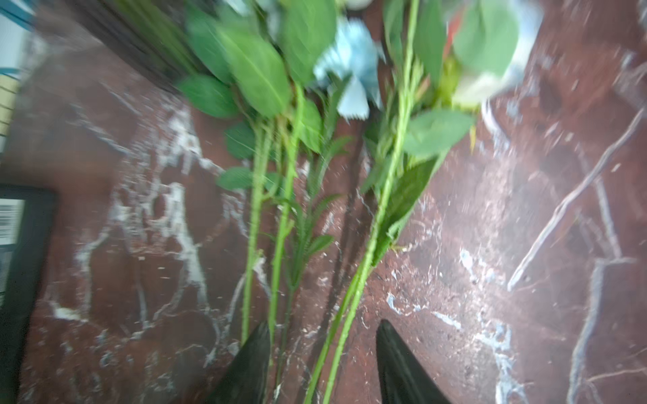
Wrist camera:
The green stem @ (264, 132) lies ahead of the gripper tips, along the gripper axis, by 5.4 in.
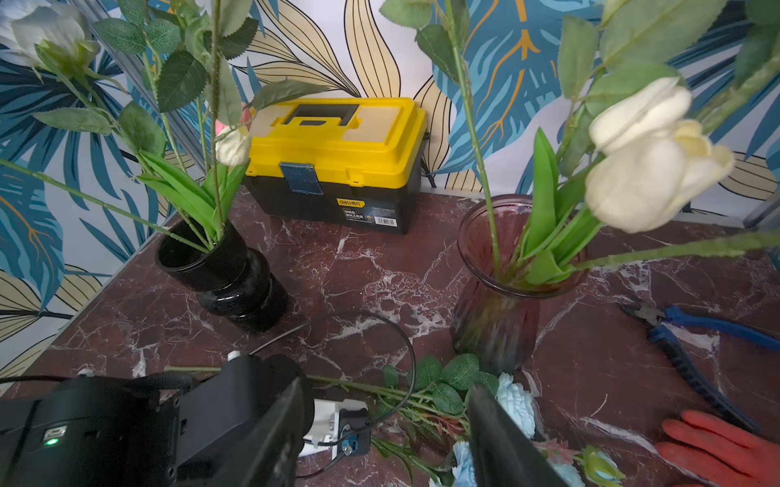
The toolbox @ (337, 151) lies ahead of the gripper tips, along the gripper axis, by 14.5 in.
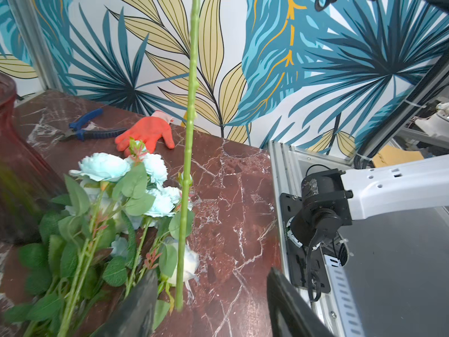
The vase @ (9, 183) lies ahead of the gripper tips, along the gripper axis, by 5.4 in.
